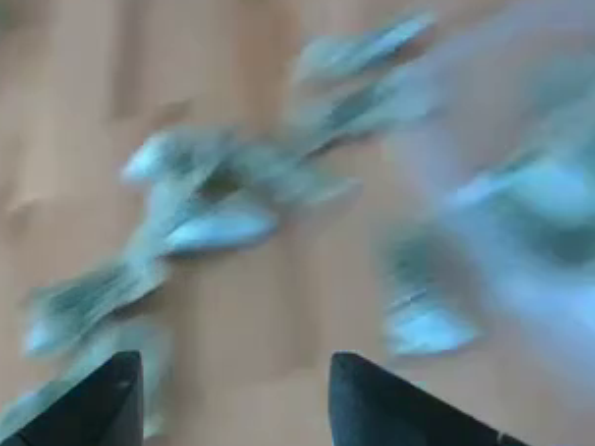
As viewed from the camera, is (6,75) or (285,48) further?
(6,75)

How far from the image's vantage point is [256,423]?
0.637 feet

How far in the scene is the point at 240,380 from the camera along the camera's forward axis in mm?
205

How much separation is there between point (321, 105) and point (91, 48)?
0.158m

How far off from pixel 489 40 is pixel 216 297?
0.162 m

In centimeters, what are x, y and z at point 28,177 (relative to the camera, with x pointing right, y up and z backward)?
(-13.1, 2.3, -29.7)

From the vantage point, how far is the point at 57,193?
0.933 ft

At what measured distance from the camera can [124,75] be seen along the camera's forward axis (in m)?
0.335

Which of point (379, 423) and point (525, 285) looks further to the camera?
point (525, 285)

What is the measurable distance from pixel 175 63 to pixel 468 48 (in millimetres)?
141

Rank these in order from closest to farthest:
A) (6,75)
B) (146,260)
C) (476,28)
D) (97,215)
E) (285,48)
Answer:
(146,260) → (97,215) → (476,28) → (285,48) → (6,75)

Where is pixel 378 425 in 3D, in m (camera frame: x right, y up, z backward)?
(0.010, -0.027, -0.086)

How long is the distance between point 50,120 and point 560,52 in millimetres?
237

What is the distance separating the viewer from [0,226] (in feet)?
0.908

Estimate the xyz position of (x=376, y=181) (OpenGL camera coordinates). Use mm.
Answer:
(28, 15, -251)

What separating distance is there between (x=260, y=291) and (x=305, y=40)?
147 millimetres

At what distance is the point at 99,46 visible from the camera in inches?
14.16

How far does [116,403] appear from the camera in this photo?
8.0 cm

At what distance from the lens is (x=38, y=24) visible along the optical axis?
0.394m

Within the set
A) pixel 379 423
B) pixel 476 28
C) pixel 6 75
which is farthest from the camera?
pixel 6 75

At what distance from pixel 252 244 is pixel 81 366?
7.7 cm

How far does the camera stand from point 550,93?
0.259 meters

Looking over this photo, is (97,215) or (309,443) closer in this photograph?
(309,443)
